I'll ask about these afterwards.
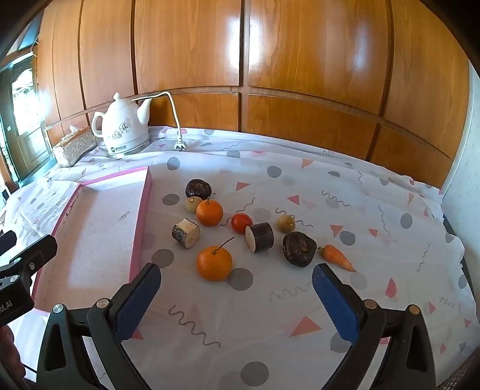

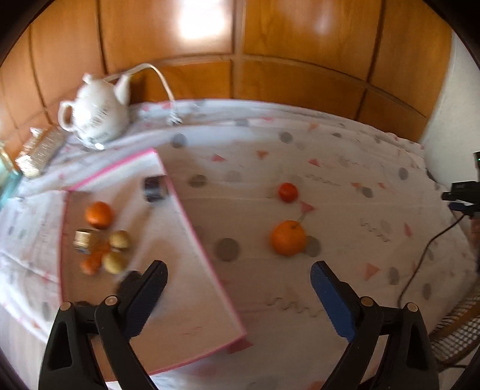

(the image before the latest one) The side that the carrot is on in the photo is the right.
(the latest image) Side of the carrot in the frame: left.
